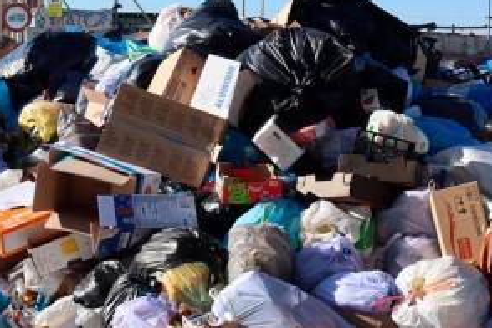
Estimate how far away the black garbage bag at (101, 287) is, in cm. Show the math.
Edge pixels: (115, 259), (85, 307)
Actual size ≈ 30.0 cm
Size in pixels = √((115 - 85)² + (307 - 259)²) = 57 px
Focal length ≈ 1150 px
Distance = focal length × actual size / size in pixels = 1150 × 30.0 / 57 = 605.3 cm
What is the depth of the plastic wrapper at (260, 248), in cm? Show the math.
Edge pixels: (227, 254), (294, 254)
Actual size ≈ 34.1 cm
Size in pixels = 294 - 227 = 67 px
Distance = focal length × actual size / size in pixels = 1150 × 34.1 / 67 = 585.3 cm
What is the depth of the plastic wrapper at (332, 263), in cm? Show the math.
Edge pixels: (293, 280), (359, 252)
Actual size ≈ 37.6 cm
Size in pixels = √((359 - 293)² + (280 - 252)²) = 72 px
Distance = focal length × actual size / size in pixels = 1150 × 37.6 / 72 = 600.6 cm
